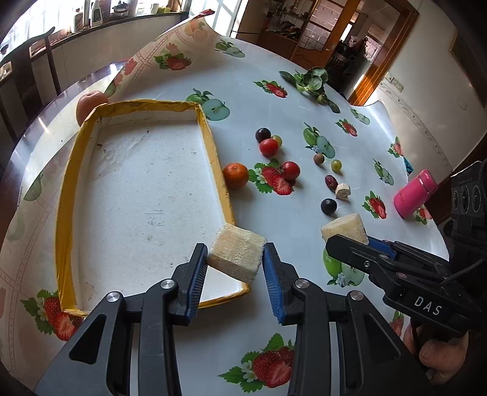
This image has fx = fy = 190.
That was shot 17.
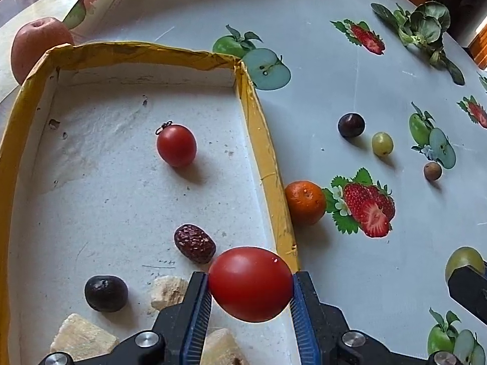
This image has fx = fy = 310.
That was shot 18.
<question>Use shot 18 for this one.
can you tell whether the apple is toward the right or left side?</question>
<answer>left</answer>
